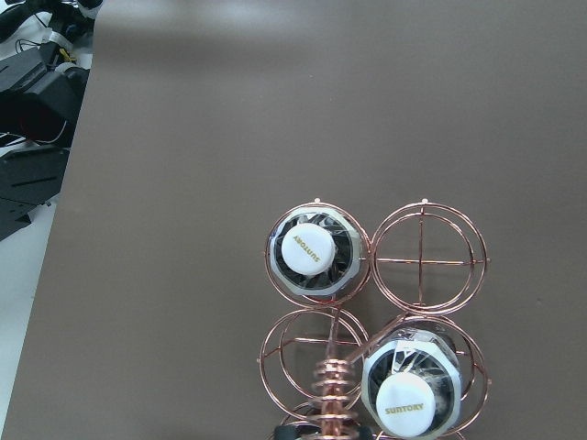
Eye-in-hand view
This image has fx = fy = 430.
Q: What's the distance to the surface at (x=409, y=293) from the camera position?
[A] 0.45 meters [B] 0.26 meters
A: [A] 0.45 meters
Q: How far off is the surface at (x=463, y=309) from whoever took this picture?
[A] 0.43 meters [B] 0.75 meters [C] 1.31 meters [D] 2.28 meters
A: [A] 0.43 meters
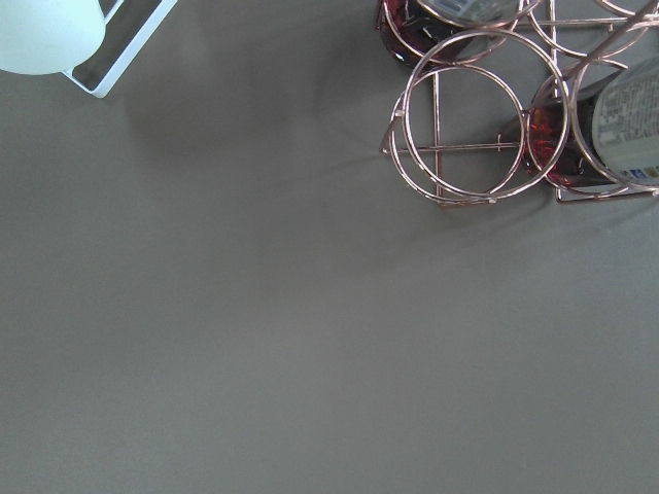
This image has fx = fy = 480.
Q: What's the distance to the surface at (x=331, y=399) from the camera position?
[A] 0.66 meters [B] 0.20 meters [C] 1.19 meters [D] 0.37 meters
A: [D] 0.37 meters
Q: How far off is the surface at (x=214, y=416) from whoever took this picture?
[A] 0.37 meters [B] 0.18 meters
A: [A] 0.37 meters
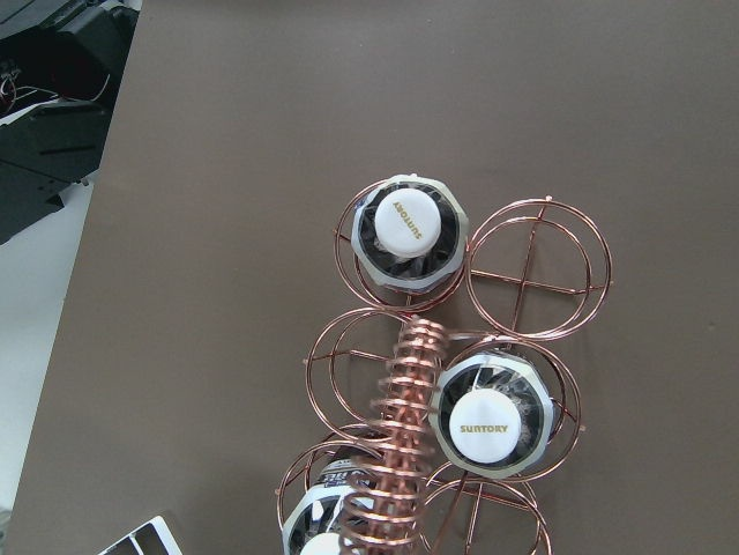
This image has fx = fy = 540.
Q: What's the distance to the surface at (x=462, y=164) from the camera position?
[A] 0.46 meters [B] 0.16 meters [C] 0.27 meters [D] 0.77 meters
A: [A] 0.46 meters
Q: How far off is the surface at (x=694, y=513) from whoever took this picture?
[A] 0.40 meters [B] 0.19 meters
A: [A] 0.40 meters
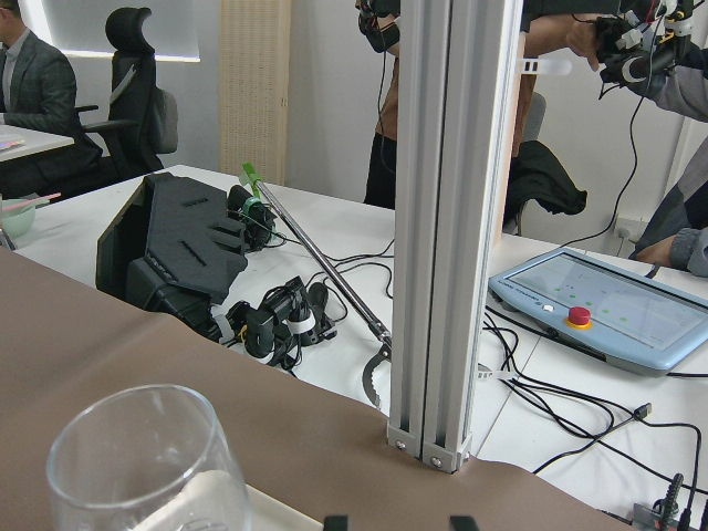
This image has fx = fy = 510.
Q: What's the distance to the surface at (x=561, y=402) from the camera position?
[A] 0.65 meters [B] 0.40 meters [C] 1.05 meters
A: [A] 0.65 meters
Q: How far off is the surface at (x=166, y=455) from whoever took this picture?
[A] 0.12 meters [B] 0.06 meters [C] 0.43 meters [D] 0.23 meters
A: [D] 0.23 meters
